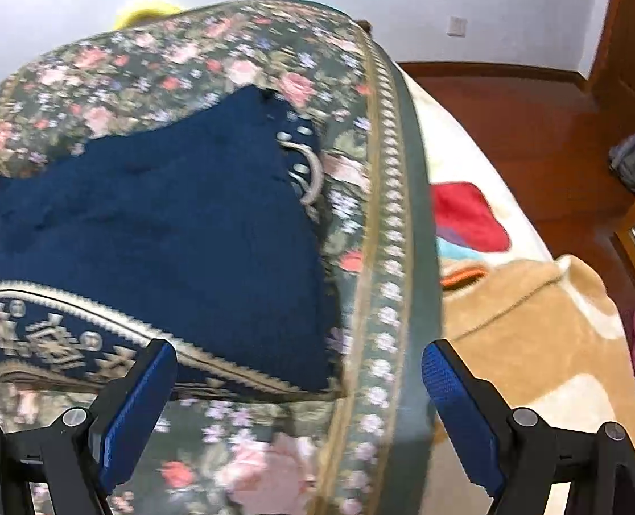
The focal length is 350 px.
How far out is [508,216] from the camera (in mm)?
338

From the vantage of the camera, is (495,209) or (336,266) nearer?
(336,266)

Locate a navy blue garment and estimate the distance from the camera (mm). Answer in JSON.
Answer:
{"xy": [160, 231], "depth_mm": 211}

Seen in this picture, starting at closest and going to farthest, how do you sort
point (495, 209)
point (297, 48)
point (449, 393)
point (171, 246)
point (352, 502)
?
1. point (449, 393)
2. point (352, 502)
3. point (171, 246)
4. point (495, 209)
5. point (297, 48)

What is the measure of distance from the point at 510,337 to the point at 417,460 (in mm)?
105

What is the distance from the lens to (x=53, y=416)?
19.4 centimetres

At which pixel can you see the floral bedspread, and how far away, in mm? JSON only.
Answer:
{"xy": [251, 492], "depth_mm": 168}

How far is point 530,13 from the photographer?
1120 millimetres

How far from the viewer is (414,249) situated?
0.878 feet

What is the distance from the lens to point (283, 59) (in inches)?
16.44

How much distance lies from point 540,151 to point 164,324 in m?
1.365

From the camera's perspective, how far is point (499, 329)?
21.9 centimetres

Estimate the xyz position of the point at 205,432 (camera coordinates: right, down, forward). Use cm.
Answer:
(-6.8, 10.9, 19.1)

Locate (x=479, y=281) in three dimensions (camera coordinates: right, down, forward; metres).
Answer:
(0.121, 0.018, 0.243)

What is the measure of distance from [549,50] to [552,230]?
1162 millimetres

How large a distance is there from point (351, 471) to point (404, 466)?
0.104ft

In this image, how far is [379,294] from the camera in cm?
24.5

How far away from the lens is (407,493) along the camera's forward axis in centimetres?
16.8

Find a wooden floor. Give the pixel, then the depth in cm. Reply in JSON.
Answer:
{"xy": [524, 117], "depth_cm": 120.7}

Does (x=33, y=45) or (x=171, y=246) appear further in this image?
(x=33, y=45)

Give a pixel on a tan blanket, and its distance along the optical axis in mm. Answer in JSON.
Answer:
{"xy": [535, 333], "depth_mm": 210}
